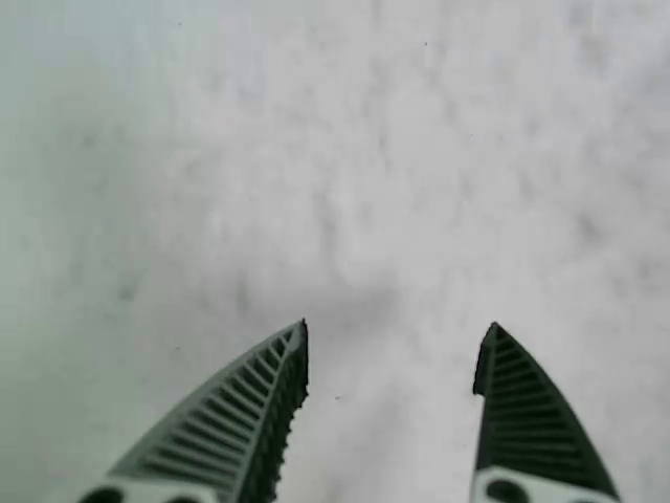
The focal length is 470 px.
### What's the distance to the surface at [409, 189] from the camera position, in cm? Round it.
17 cm

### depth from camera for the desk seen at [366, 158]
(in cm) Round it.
17 cm

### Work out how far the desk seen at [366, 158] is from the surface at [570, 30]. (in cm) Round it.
8 cm

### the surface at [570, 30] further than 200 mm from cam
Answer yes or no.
no

